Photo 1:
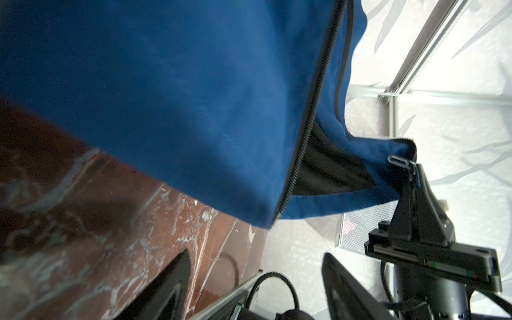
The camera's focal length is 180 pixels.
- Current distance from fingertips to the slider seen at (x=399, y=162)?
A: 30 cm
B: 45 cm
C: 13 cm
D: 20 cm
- D
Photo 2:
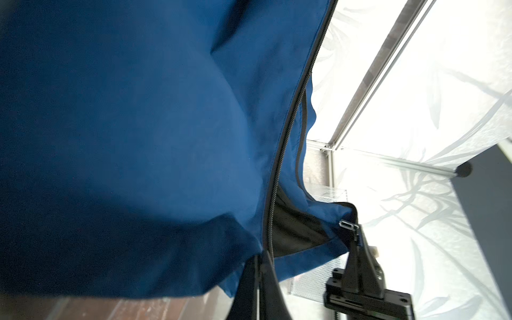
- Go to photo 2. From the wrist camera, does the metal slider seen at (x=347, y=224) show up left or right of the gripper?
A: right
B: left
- A
